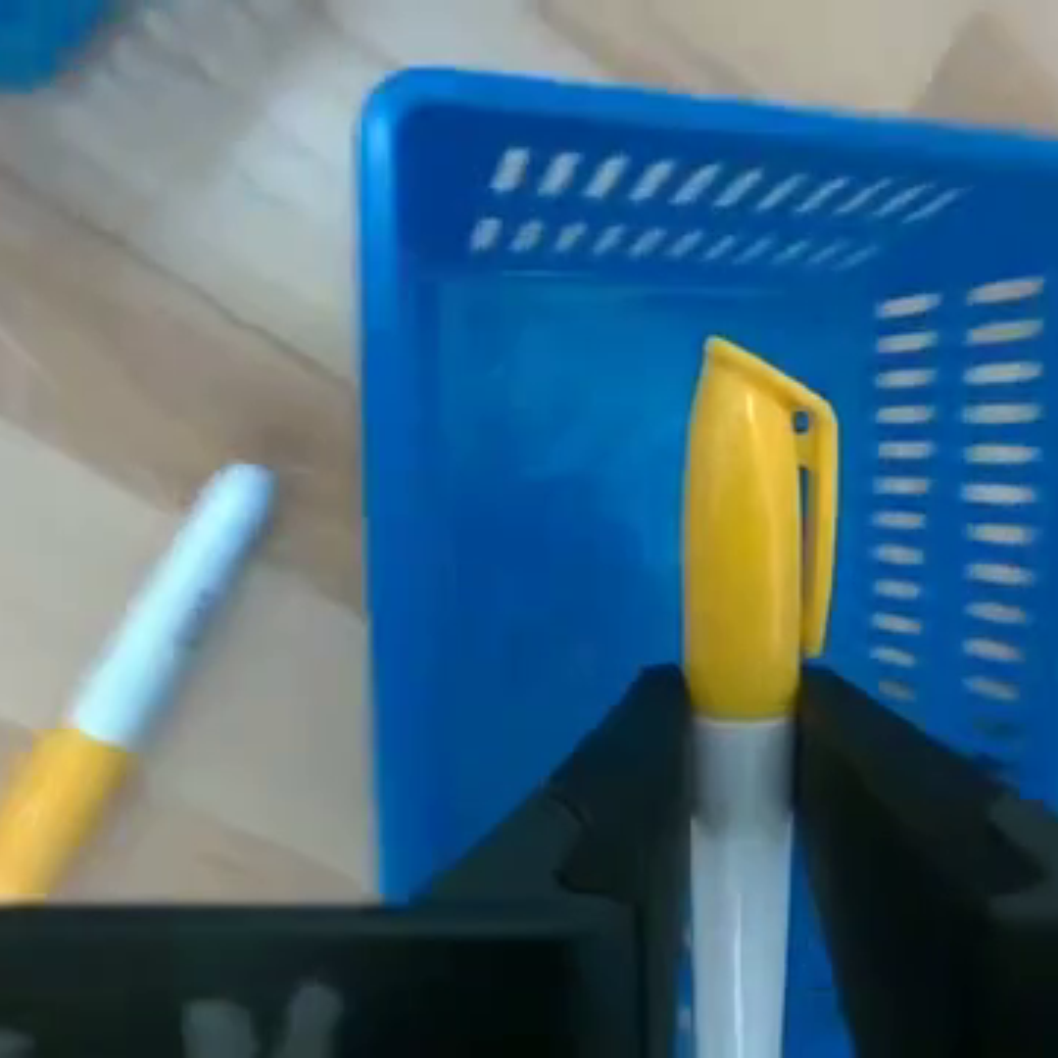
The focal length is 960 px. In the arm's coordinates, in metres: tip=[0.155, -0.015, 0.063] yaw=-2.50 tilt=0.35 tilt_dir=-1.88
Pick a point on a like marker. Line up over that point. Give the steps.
Like marker: at (116, 721)
Going straight down, the gripper lands at: (739, 698)
Error right in the image ≈ -0.083 m
Error up in the image ≈ -0.022 m
Image right, in the arm's axes = (cos(yaw), sin(yaw)) = (cos(-2.50), sin(-2.50)) = (-0.801, -0.598)
Image up, in the arm's axes = (-sin(yaw), cos(yaw)) = (0.598, -0.801)
Move = error right * image right + error up * image up = -0.083 * (-0.801, -0.598) + (-0.022) * (0.598, -0.801) = (0.053, 0.067) m
New position = tip + move = (0.155, -0.015) + (0.053, 0.067) = (0.208, 0.052) m
Distance to move = sqrt(0.053^2 + 0.067^2) = 0.085 m
Lined up before the move (within 0.02 m)? 0.085 >= 0.02, so no
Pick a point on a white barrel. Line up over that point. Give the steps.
White barrel: at (733, 750)
Going straight down, the gripper lands at: (739, 698)
Error right in the image ≈ -0.005 m
Error up in the image ≈ -0.002 m
Image right, in the arm's axes = (cos(yaw), sin(yaw)) = (cos(-2.50), sin(-2.50)) = (-0.801, -0.598)
Image up, in the arm's axes = (-sin(yaw), cos(yaw)) = (0.598, -0.801)
Move = error right * image right + error up * image up = -0.005 * (-0.801, -0.598) + (-0.002) * (0.598, -0.801) = (0.003, 0.005) m
New position = tip + move = (0.155, -0.015) + (0.003, 0.005) = (0.158, -0.010) m
Distance to move = sqrt(0.003^2 + 0.005^2) = 0.006 m
Lined up before the move (within 0.02 m)? 0.006 < 0.02, so yes
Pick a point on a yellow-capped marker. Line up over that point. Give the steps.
Yellow-capped marker: at (736, 556)
Going straight down, the gripper lands at: (739, 698)
Error right in the image ≈ -0.004 m
Error up in the image ≈ 0.018 m
Image right, in the arm's axes = (cos(yaw), sin(yaw)) = (cos(-2.50), sin(-2.50)) = (-0.801, -0.598)
Image up, in the arm's axes = (-sin(yaw), cos(yaw)) = (0.598, -0.801)
Move = error right * image right + error up * image up = -0.004 * (-0.801, -0.598) + 0.018 * (0.598, -0.801) = (0.014, -0.012) m
New position = tip + move = (0.155, -0.015) + (0.014, -0.012) = (0.169, -0.027) m
Distance to move = sqrt(0.014^2 + (-0.012)^2) = 0.018 m
Lined up before the move (within 0.02 m)? 0.018 < 0.02, so yes
